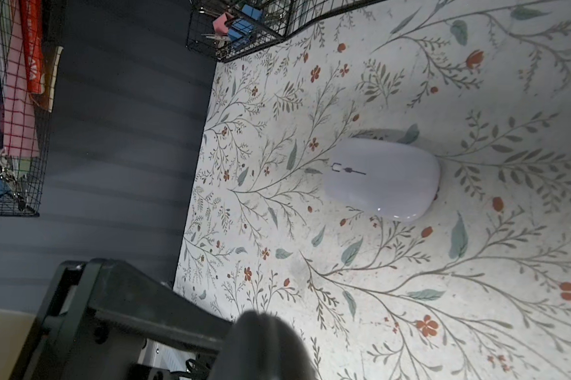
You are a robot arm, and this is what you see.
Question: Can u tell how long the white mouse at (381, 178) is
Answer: 3.9 in

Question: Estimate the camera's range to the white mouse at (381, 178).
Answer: 10.5 in

